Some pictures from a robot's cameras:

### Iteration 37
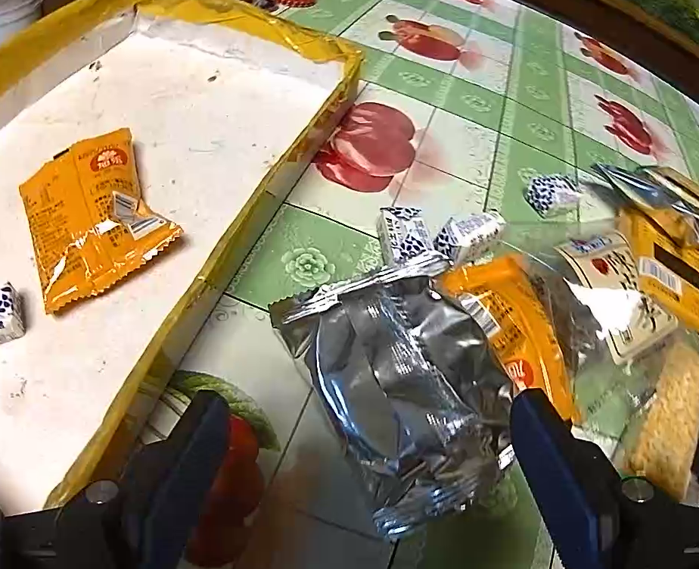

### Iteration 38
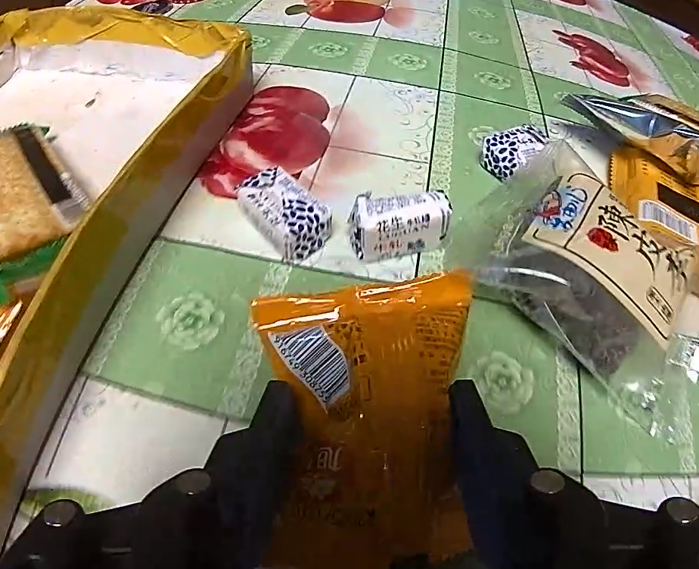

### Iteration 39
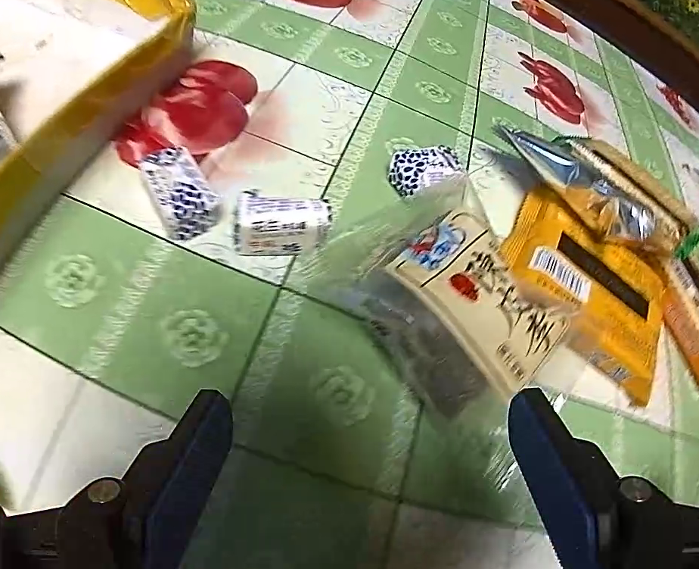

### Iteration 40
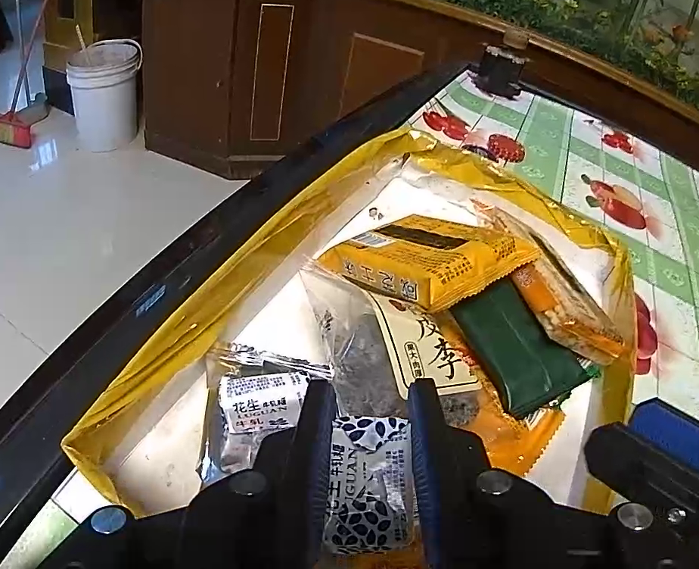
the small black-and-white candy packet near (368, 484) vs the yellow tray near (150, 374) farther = yellow tray
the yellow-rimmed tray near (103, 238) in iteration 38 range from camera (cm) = 12.5
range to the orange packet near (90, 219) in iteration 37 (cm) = 16.9
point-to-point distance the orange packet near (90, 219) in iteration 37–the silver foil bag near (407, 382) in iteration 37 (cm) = 13.9
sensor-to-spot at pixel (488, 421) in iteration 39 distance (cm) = 16.1
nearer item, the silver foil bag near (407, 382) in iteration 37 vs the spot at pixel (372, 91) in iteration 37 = silver foil bag near (407, 382) in iteration 37
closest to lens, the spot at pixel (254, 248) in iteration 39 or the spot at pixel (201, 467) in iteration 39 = spot at pixel (201, 467) in iteration 39
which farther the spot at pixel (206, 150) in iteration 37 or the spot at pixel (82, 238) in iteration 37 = spot at pixel (206, 150) in iteration 37
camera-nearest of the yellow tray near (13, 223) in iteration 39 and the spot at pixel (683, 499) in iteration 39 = yellow tray near (13, 223) in iteration 39
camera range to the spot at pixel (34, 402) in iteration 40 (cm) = 17.5
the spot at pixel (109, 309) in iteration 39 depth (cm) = 14.1
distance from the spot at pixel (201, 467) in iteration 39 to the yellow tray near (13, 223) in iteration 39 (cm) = 11.0
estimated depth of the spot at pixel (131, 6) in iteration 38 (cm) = 30.2
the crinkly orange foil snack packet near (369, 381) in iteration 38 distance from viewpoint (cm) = 11.0
